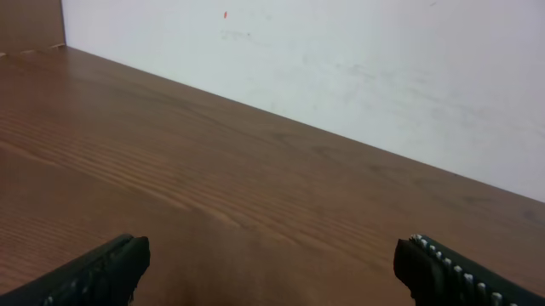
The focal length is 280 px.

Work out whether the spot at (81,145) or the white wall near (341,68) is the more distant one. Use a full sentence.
For the spot at (81,145) versus the white wall near (341,68), the deeper object is the white wall near (341,68).
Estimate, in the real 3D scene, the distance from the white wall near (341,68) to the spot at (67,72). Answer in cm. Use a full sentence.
The estimated distance from the spot at (67,72) to the white wall near (341,68) is 51.1 centimeters.
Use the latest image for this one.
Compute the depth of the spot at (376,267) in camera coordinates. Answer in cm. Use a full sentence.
The spot at (376,267) is at a depth of 32.3 centimeters.
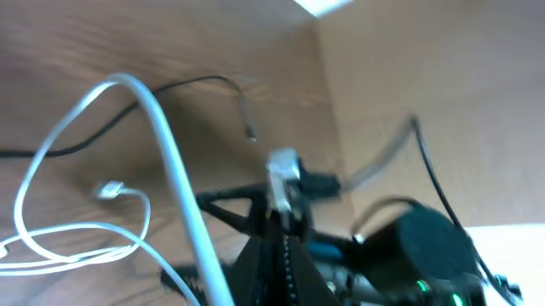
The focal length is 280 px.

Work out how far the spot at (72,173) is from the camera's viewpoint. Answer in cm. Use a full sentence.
From the lens, the spot at (72,173) is about 28.6 centimeters away.
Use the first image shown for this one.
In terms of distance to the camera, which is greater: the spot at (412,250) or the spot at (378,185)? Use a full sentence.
Between the spot at (412,250) and the spot at (378,185), the object deeper in the scene is the spot at (378,185).
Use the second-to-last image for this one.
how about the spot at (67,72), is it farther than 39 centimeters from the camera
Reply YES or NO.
YES.
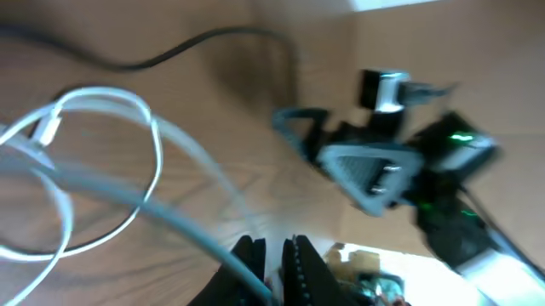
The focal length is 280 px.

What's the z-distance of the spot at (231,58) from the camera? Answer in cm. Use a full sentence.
From the look of it, the spot at (231,58) is 35.2 centimeters from the camera.
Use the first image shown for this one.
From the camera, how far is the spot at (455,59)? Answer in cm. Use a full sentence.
The camera sees the spot at (455,59) at a depth of 50.2 centimeters.
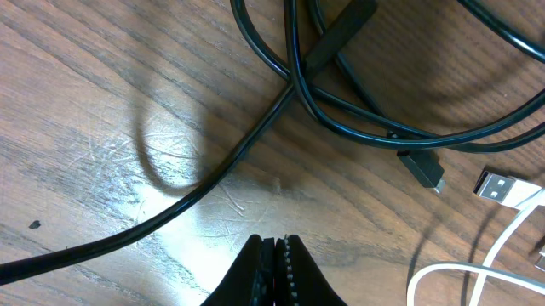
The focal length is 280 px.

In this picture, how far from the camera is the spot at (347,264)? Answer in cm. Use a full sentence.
Looking through the camera, the spot at (347,264) is about 13.3 centimeters away.
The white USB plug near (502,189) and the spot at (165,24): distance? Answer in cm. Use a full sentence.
The distance from the white USB plug near (502,189) to the spot at (165,24) is 16.2 centimeters.
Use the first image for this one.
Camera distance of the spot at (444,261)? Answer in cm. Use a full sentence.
The spot at (444,261) sits 7.7 centimeters from the camera.
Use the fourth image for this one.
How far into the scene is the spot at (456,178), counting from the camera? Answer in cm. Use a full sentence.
The distance between the lens and the spot at (456,178) is 12.8 centimeters.
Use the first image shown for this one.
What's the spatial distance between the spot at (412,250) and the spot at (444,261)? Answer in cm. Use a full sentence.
The actual distance between the spot at (412,250) and the spot at (444,261) is close to 1.7 centimeters.
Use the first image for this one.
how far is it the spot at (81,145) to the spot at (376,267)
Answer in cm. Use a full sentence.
The segment joining the spot at (81,145) and the spot at (376,267) has a length of 39.7 centimeters.
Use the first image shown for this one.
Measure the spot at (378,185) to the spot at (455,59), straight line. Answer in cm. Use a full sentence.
distance from the spot at (378,185) to the spot at (455,59) is roughly 27.5 centimeters
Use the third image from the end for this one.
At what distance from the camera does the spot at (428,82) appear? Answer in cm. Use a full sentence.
The camera's distance to the spot at (428,82) comes out to 83.4 centimeters.
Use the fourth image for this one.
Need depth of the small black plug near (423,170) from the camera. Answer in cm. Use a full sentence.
The depth of the small black plug near (423,170) is 11.8 centimeters.
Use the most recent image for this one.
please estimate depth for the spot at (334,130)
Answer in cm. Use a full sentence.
The spot at (334,130) has a depth from the camera of 10.7 centimeters.
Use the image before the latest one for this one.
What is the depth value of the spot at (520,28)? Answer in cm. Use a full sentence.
The picture puts the spot at (520,28) at a depth of 77.0 centimeters.
